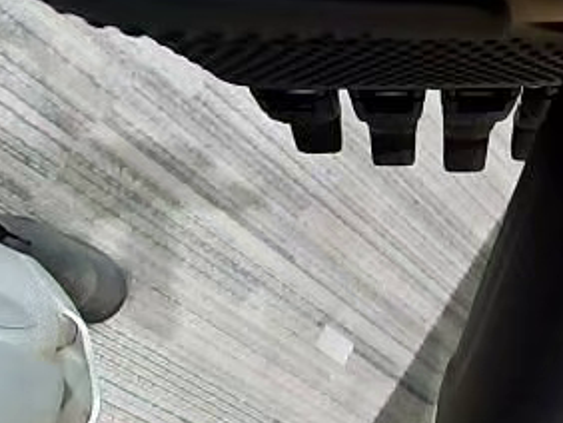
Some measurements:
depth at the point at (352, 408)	0.686 metres
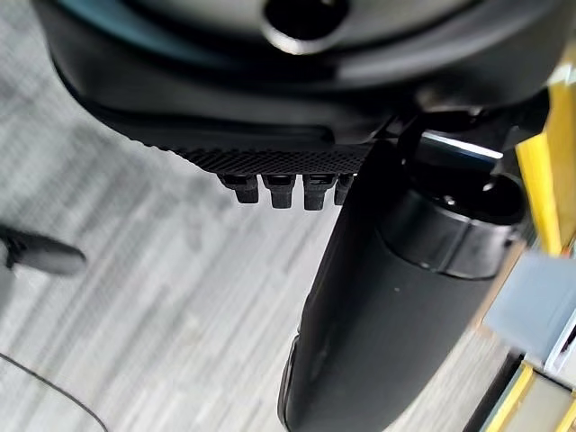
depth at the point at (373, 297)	0.072 metres
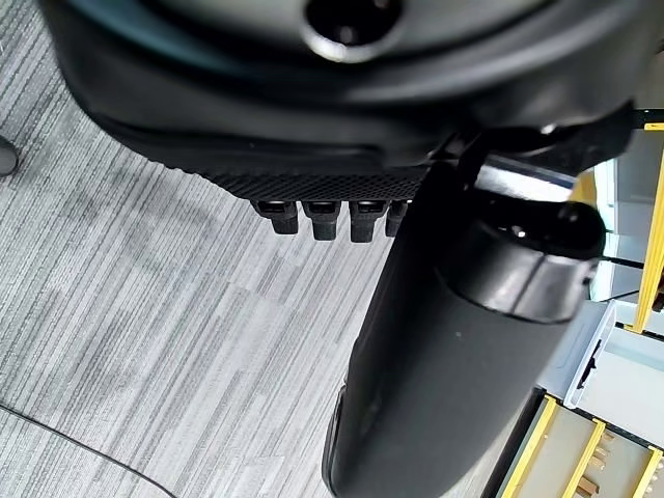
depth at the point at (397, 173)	0.082 metres
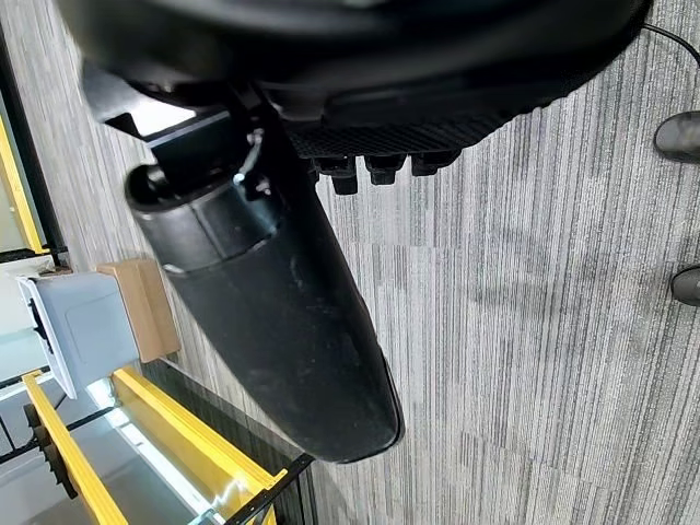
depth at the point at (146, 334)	1.804 metres
